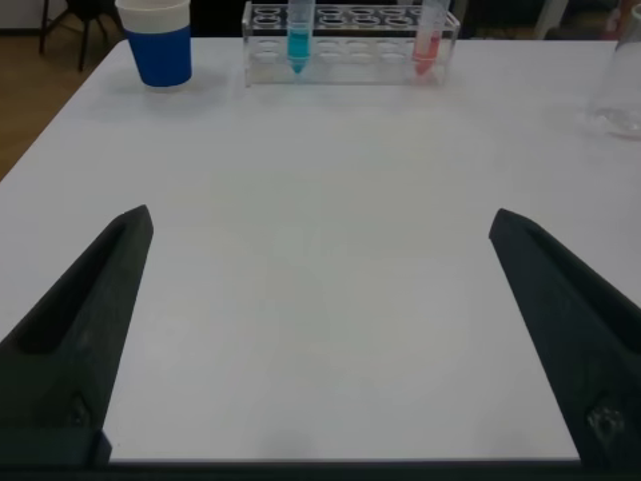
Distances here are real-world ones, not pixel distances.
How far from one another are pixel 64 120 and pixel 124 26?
0.119 m

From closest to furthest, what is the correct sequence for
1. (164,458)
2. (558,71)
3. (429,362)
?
(164,458) < (429,362) < (558,71)

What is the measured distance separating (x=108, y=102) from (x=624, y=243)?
50.0 centimetres

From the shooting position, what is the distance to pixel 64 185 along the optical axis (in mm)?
349

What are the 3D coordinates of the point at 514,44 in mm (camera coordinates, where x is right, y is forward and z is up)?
(276, 634, 280)

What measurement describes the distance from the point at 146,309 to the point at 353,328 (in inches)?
5.07

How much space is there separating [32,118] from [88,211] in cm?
191.8

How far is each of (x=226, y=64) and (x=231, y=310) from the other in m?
0.392

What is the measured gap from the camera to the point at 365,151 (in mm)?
410

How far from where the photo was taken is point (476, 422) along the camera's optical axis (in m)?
0.226

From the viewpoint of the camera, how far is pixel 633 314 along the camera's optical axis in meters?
0.093

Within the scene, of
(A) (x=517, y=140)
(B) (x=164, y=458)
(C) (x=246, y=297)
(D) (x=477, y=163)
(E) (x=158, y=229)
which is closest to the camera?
(B) (x=164, y=458)

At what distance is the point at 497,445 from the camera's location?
0.218 m

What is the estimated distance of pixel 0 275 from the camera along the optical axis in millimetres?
274

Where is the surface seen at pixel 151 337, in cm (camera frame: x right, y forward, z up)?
(-10.0, 24.8, -5.7)

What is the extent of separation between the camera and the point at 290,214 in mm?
337

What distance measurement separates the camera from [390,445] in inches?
8.43

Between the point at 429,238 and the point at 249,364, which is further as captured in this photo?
the point at 429,238

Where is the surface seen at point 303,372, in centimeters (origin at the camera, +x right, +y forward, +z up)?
(-1.0, 24.0, -7.3)

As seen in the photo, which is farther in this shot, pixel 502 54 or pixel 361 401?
pixel 502 54

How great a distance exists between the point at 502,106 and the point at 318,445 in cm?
43.0

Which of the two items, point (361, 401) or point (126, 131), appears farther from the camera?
point (126, 131)

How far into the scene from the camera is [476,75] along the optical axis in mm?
552
